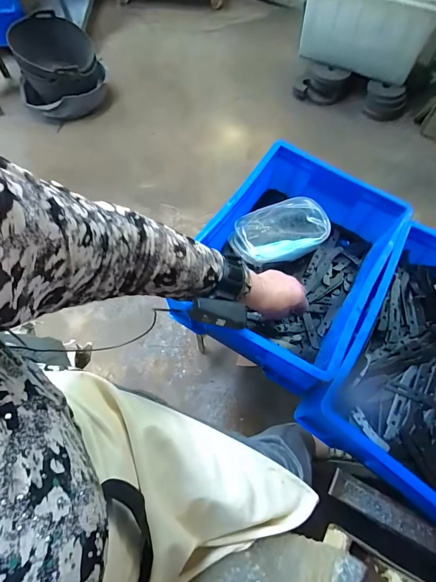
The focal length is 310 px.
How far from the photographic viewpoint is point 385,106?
183.6 cm

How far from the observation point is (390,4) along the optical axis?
1.621 m

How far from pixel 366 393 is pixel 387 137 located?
190.3cm

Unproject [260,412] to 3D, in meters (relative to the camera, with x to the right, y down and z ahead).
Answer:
(0.153, 0.436, 1.131)

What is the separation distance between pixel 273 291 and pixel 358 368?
0.683 ft

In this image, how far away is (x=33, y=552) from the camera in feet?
0.453

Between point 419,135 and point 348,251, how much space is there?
1615mm

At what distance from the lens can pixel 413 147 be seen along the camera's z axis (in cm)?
180.8

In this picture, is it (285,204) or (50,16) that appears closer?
(285,204)

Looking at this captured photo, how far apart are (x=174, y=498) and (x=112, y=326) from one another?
100.5 centimetres

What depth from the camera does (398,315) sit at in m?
0.565

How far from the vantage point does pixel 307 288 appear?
2.048 ft

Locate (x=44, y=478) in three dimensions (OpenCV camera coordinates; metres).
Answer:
(-0.086, 0.093, 0.156)

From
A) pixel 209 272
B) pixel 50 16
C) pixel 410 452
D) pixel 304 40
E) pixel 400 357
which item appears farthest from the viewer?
pixel 304 40

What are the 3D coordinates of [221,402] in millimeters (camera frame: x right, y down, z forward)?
(13, 415, 1177)

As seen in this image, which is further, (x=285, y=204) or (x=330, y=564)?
(x=285, y=204)

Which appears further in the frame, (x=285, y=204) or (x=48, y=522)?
(x=285, y=204)

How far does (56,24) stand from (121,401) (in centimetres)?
221.9

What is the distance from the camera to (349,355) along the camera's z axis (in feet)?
1.509

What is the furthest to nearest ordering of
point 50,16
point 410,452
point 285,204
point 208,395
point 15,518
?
point 50,16
point 208,395
point 285,204
point 410,452
point 15,518

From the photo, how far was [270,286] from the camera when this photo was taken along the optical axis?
0.459 meters

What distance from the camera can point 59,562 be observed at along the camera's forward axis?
145mm

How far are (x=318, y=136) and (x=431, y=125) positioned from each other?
61.2cm
